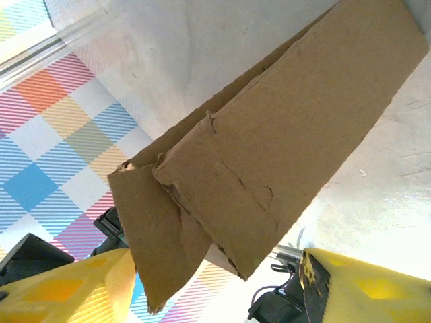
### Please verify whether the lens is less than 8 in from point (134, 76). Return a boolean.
false

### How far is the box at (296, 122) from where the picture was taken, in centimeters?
around 10.6 cm

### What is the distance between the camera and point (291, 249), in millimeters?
around 527 mm

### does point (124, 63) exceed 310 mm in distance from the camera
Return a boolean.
true

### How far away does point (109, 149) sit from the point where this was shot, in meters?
around 0.717 m

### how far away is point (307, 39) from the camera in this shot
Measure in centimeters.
around 11.1 cm

